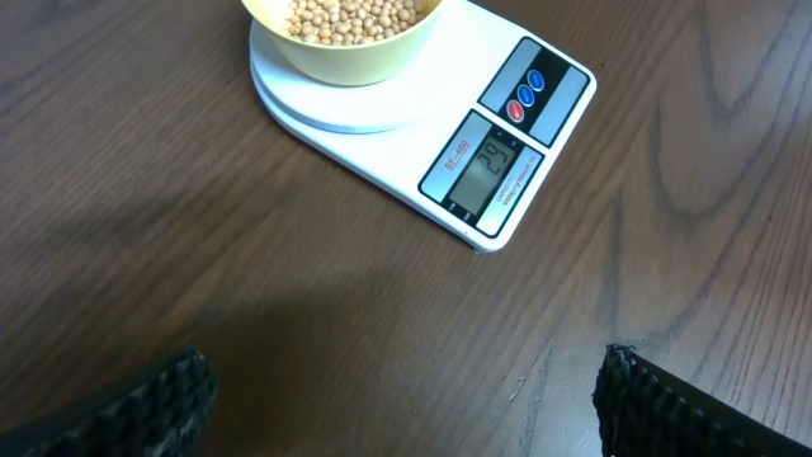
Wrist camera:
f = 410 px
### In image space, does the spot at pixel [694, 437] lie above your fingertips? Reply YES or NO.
NO

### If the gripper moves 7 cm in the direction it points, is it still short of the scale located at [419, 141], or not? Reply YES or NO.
YES

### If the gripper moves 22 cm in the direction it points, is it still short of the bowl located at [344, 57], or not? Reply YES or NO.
NO

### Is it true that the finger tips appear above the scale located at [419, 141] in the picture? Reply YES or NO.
NO

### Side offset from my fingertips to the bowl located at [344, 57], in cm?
left 3.2 cm

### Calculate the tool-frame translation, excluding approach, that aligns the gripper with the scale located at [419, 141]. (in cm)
right 0.7 cm; up 0.9 cm

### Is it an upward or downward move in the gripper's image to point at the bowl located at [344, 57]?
up

